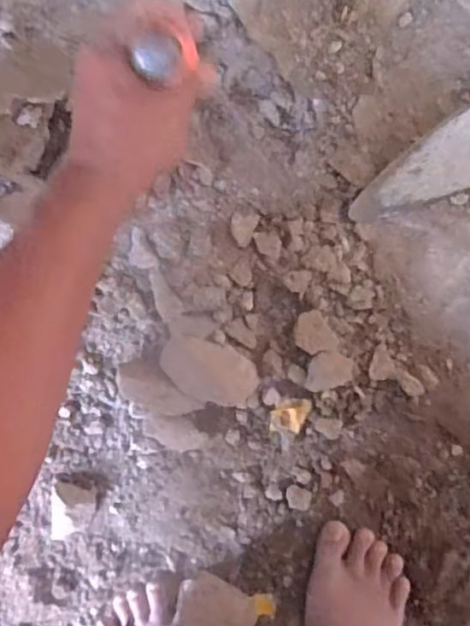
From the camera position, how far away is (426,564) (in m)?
0.573

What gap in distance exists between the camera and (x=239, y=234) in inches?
21.60

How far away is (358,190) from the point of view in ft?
1.743

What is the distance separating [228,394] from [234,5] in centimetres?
32.8

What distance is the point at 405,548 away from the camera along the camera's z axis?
0.575 m

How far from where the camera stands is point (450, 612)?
57.3 cm

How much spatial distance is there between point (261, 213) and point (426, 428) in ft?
0.832

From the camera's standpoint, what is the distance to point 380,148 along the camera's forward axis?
1.746 ft

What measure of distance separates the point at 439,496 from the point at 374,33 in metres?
0.429

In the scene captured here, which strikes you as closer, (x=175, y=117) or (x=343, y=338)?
(x=175, y=117)

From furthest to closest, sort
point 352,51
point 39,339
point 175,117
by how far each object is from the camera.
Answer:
1. point 352,51
2. point 175,117
3. point 39,339

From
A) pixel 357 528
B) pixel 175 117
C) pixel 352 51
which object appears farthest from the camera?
pixel 357 528

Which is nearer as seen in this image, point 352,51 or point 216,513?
point 352,51

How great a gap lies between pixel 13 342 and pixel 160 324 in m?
0.242

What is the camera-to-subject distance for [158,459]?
606 millimetres

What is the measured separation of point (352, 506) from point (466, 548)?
0.384ft

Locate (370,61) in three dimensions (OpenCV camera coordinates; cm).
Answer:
(12.0, -22.1, 52.7)

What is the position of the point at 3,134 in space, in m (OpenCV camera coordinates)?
(-0.169, -0.132, 0.473)

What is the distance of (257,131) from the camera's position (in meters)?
0.560

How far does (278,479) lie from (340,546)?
8.7 cm

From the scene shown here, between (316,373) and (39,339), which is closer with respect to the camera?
(39,339)

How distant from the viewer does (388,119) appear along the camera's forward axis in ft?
1.746

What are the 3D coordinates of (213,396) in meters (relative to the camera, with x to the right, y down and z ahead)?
(-0.017, 0.073, 0.525)
